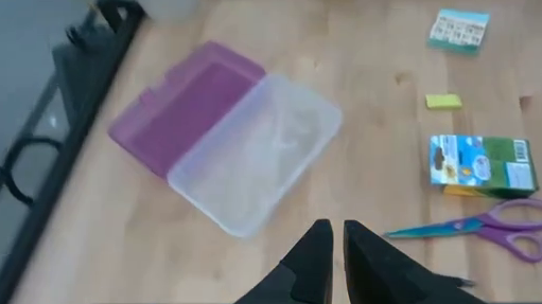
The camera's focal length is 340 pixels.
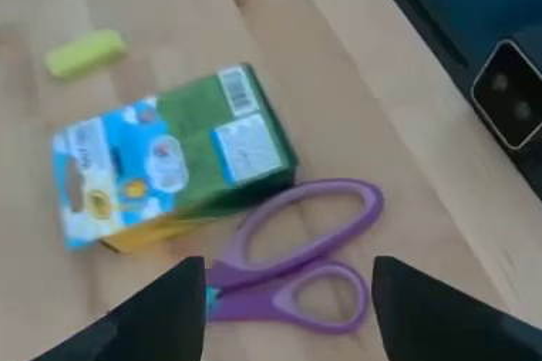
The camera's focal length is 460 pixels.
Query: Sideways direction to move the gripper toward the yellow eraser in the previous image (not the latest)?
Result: right
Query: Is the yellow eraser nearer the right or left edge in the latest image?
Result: left
